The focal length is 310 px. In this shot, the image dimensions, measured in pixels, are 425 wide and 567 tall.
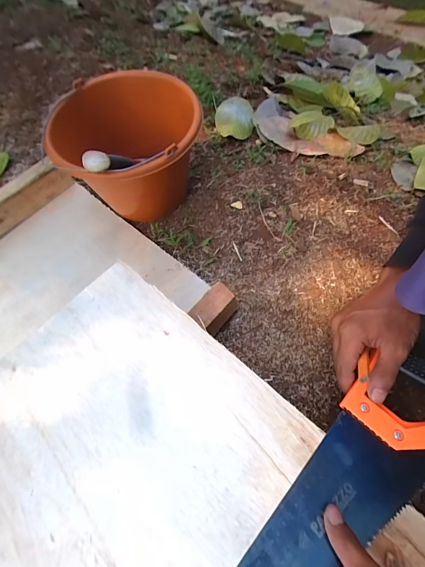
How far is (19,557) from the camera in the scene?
0.967 ft

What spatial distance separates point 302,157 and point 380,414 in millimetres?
545

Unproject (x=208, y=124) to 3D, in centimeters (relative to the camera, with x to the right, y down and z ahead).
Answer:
(-0.9, -37.3, 72.7)

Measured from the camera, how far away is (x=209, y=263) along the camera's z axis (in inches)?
21.73

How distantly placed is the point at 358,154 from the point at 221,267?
44.7cm

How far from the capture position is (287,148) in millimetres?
694

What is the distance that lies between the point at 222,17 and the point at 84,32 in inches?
45.46

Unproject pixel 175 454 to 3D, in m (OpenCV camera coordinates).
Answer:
(-0.039, 0.182, 0.329)

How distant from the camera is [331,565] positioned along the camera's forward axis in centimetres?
27.8

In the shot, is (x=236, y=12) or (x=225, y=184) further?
(x=236, y=12)

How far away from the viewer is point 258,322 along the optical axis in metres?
0.490

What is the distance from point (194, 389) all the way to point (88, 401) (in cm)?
12.5

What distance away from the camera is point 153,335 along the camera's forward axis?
1.286ft

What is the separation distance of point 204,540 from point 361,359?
0.240 metres

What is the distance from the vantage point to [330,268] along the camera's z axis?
0.529 m

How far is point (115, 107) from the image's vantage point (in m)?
0.603

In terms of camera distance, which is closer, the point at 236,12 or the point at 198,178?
the point at 198,178

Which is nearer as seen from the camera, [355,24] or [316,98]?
[316,98]

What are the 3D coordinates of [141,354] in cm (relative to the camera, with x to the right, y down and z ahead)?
(-8.8, 8.9, 38.5)

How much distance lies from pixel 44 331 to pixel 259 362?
29.9 centimetres

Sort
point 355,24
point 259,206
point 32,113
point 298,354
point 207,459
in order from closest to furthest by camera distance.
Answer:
point 207,459, point 298,354, point 259,206, point 32,113, point 355,24

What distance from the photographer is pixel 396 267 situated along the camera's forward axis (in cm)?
36.5

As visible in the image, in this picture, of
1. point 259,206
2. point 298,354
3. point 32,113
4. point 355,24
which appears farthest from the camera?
point 355,24
